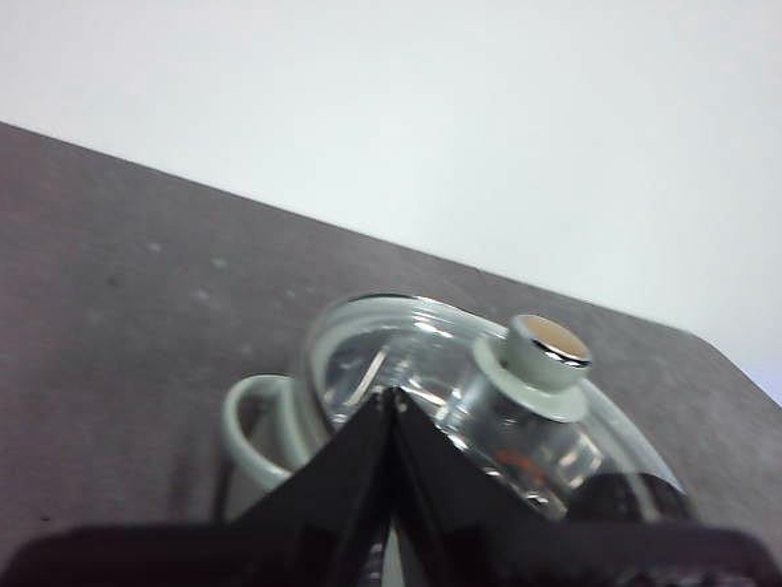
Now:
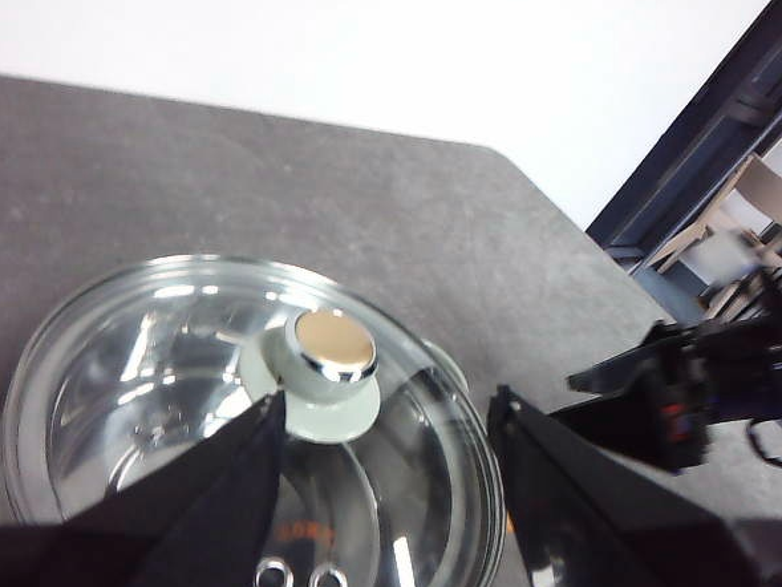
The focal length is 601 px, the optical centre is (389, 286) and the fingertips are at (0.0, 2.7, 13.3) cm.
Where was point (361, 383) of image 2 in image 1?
[573, 375]
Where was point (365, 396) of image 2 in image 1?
[574, 395]
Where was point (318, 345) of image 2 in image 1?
[541, 336]
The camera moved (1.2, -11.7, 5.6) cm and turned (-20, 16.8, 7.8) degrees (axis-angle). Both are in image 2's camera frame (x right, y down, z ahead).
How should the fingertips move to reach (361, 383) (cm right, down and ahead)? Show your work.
Match in image 1: (573, 375)
Lens distortion: small
With the camera's turn undone = (573, 375) rotated by (20, -16.8, -7.8) degrees = (387, 149)
Shift in y = 149 - 383 = -234 px
Pixels from centre = 149 - 286 = -137 px
Depth = (focal length * move down - pixels from centre * move ahead) / shift = (601 * (-11.7) - (-137) * 5.6) / (-234) = (-7031.7 - (-767.2)) / (-234) = -6264.5 / (-234) = 26.8 cm
Right of the camera = (x - centre x) * depth / focal length = (361 - 389) * 26.8 / 601 = -1.2 cm
Down from the camera = (y - centre y) * depth / focal length = (383 - 286) * 26.8 / 601 = 4.3 cm
From the fingertips = (right, down, depth) - fingertips = (-1.2, 4.3, 26.8) - (0.0, 2.7, 13.3) = (-1.2, 1.6, 13.5) cm
Between the fingers? no
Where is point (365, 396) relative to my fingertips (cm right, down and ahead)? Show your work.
Match in image 1: (574, 395)
Lens distortion: small
With the camera's turn undone = (574, 395) rotated by (20, -16.8, -7.8) degrees = (390, 169)
Shift in y = 169 - 396 = -227 px
Pixels from centre = 169 - 286 = -117 px
Depth = (focal length * move down - pixels from centre * move ahead) / shift = (601 * (-11.7) - (-117) * 5.6) / (-227) = (-7031.7 - (-655.2)) / (-227) = -6376.5 / (-227) = 28.1 cm
Right of the camera = (x - centre x) * depth / focal length = (365 - 389) * 28.1 / 601 = -1.1 cm
Down from the camera = (y - centre y) * depth / focal length = (396 - 286) * 28.1 / 601 = 5.1 cm
From the fingertips = (right, down, depth) - fingertips = (-1.1, 5.1, 28.1) - (0.0, 2.7, 13.3) = (-1.1, 2.4, 14.8) cm
Between the fingers? no
